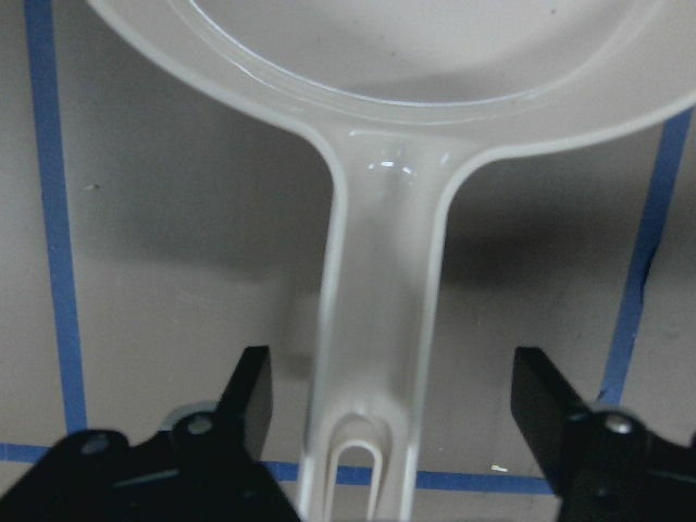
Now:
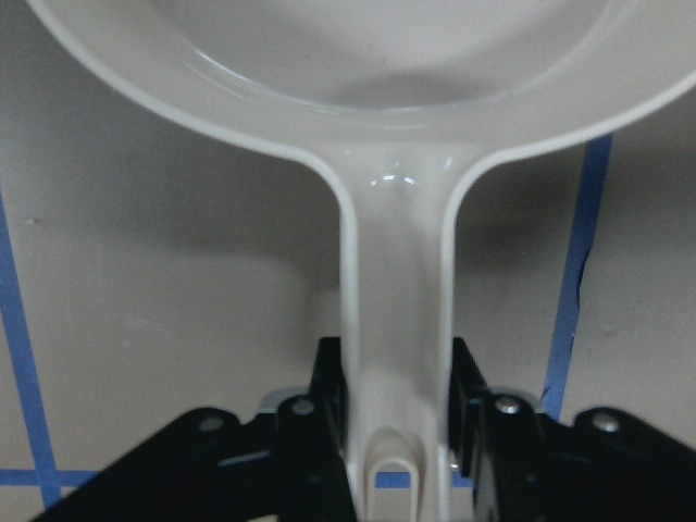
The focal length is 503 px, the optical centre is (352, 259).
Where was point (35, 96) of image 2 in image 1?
[105, 60]
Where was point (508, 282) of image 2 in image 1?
[571, 276]
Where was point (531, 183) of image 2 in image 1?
[601, 174]
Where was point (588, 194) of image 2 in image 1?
[659, 189]
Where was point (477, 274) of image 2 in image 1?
[538, 269]
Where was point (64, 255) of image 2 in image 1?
[120, 223]
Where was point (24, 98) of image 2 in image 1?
[94, 61]
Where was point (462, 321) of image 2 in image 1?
[521, 315]
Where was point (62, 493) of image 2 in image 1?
hidden
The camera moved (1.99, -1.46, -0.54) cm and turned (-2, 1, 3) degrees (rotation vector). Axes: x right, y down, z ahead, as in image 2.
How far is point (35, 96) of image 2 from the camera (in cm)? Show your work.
Match in image 1: (105, 60)
Lens distortion: small
With the camera's turn undone = (105, 60) rotated by (2, -1, -3) degrees = (80, 51)
Shift in x = 80 - 35 = 45 px
Pixels from centre = 80 - 352 = -272 px
Depth = (focal length * move right - pixels from centre * move ahead) / shift = (503 * 1.99 - (-272) * (-0.54)) / 45 = (1000.97 - 146.88) / 45 = 854.09 / 45 = 19.0 cm
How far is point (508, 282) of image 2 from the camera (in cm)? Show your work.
Match in image 1: (571, 276)
Lens distortion: small
With the camera's turn undone = (571, 276) rotated by (2, -1, -3) degrees = (561, 247)
Shift in x = 561 - 508 = 53 px
Pixels from centre = 561 - 352 = 209 px
Depth = (focal length * move right - pixels from centre * move ahead) / shift = (503 * 1.99 - 209 * (-0.54)) / 53 = (1000.97 - (-112.86)) / 53 = 1113.83 / 53 = 21.0 cm
